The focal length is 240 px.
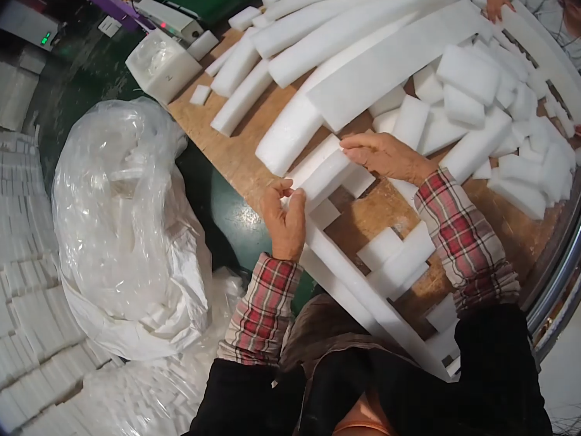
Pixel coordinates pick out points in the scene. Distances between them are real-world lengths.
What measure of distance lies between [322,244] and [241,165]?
25.9 centimetres

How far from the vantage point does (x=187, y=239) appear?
101.4 centimetres

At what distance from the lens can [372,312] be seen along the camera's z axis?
1.109 ft

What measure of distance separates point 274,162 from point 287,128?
66 millimetres

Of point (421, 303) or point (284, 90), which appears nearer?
point (421, 303)

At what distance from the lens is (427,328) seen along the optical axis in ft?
1.41

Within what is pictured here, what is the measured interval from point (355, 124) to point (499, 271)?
38.6 centimetres

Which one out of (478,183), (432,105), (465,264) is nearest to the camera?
(465,264)

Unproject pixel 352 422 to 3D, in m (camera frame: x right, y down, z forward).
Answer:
(0.058, 0.207, 0.169)

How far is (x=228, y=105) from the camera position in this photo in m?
0.45

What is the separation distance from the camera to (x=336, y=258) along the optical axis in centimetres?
35.2

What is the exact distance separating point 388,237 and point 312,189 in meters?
0.19

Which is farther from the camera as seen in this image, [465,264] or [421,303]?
[421,303]

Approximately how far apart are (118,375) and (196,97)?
162.9 centimetres

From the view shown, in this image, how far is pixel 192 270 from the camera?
0.97m

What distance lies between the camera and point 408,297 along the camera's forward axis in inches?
17.48

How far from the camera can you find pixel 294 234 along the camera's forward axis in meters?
0.33

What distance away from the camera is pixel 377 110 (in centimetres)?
43.0

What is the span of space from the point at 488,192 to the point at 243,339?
580 mm

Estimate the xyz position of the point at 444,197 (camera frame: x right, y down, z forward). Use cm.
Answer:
(18.8, -2.6, 25.0)

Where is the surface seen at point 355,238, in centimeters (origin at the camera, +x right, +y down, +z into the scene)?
(12.9, 4.0, 46.1)

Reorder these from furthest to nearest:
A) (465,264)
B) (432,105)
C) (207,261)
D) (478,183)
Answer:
1. (207,261)
2. (478,183)
3. (432,105)
4. (465,264)
